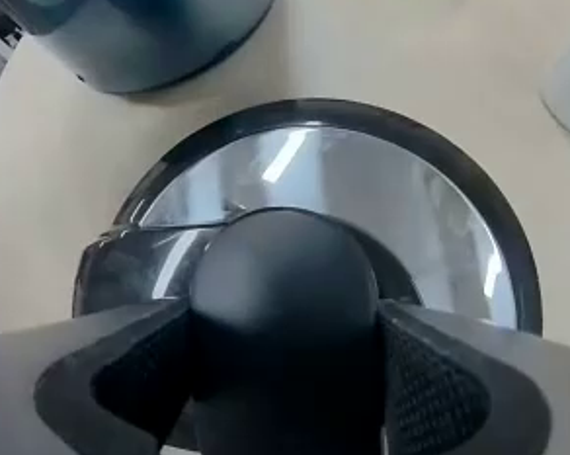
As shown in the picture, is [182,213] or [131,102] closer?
[182,213]

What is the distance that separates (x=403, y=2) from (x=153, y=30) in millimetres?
245

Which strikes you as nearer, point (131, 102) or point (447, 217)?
point (447, 217)

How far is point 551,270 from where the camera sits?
0.173m

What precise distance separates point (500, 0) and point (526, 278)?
30.3 cm

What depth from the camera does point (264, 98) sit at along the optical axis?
229mm

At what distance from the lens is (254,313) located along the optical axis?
0.335 ft

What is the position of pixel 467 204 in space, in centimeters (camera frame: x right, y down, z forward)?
(9.3, -0.9, 13.6)

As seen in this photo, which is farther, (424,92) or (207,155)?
(424,92)

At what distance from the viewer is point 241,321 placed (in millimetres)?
102

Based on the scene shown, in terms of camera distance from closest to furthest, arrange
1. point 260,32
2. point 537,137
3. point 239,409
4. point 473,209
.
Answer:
point 239,409 → point 473,209 → point 537,137 → point 260,32

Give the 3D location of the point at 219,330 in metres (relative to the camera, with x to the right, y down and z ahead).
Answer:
(-0.023, 0.037, 0.104)

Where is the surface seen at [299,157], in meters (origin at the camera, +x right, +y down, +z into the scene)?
(0.007, -0.034, 0.140)

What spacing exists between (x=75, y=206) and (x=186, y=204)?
16.7cm

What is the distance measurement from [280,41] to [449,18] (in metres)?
0.176

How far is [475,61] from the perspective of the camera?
0.208 meters

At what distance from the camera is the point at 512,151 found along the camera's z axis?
0.626 feet

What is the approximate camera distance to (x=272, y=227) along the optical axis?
0.345 ft

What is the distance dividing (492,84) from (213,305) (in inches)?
10.67

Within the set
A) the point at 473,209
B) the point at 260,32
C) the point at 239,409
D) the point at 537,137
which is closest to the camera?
the point at 239,409

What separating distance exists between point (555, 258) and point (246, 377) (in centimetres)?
22.3

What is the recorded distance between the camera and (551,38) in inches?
7.81

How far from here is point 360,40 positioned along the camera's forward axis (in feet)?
0.748
